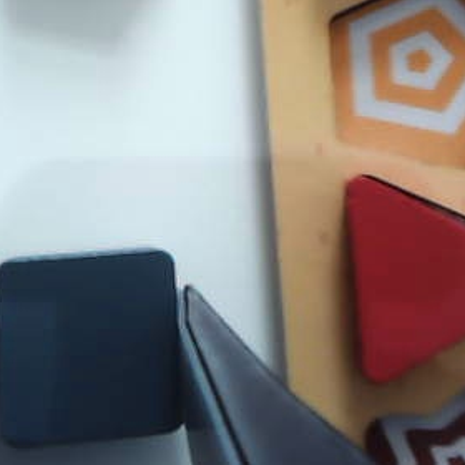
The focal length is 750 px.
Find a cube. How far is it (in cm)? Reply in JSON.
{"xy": [88, 342], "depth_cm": 11.7}
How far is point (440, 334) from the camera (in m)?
0.135
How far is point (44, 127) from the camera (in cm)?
15.2
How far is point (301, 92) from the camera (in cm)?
14.8
